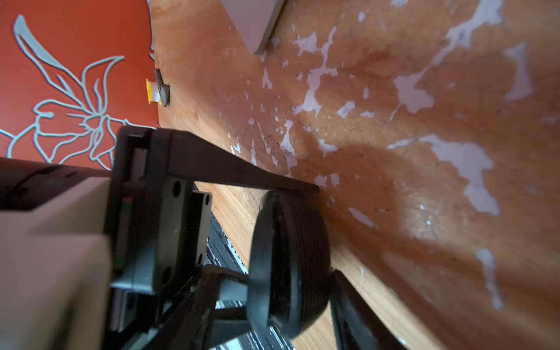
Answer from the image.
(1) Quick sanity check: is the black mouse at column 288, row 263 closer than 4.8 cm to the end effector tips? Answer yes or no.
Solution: Yes
